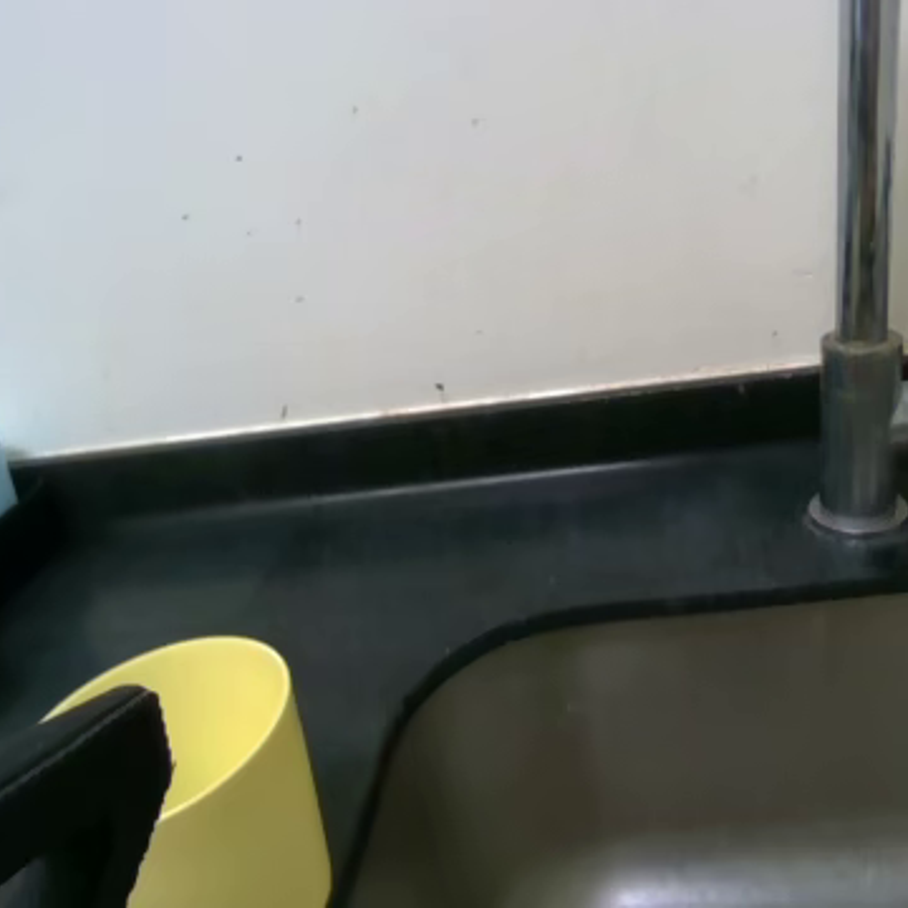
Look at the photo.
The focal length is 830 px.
Q1. To aim at the yellow cup at (235, 856), where should the TCP go, across and up or down in m? Number only. Use signs: + is left and up.
A1. (+0.088, -0.116)

Q2. Depth reading at the faucet in m? Number only.
A2. 0.389

Q3. If I wanted my jaws lined up with the faucet, how far would I slide sideways in m? Number only. Count left as positive.
A3. -0.145

Q4. Give me the depth of the yellow cup at (235, 856). Give it in m. Number only.
A4. 0.214

